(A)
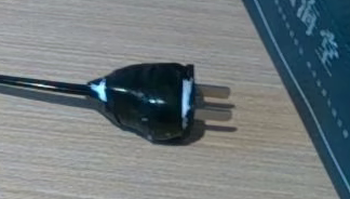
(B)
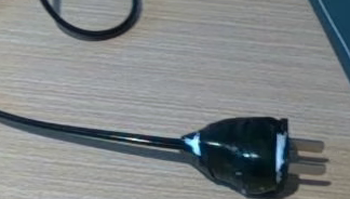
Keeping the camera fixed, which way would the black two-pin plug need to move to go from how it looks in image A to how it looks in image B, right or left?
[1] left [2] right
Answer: 2
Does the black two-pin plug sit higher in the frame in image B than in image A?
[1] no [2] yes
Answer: 1
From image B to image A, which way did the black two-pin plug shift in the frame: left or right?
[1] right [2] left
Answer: 2
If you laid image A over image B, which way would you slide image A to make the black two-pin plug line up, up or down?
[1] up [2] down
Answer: 2
